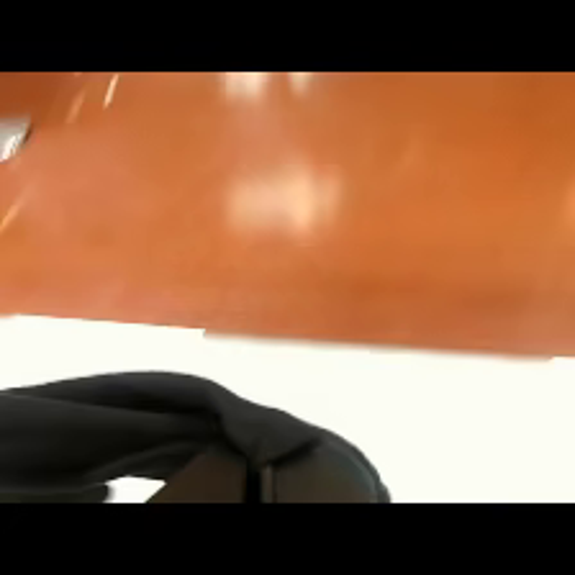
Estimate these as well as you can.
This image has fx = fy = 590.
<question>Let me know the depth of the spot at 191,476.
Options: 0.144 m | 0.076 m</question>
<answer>0.144 m</answer>
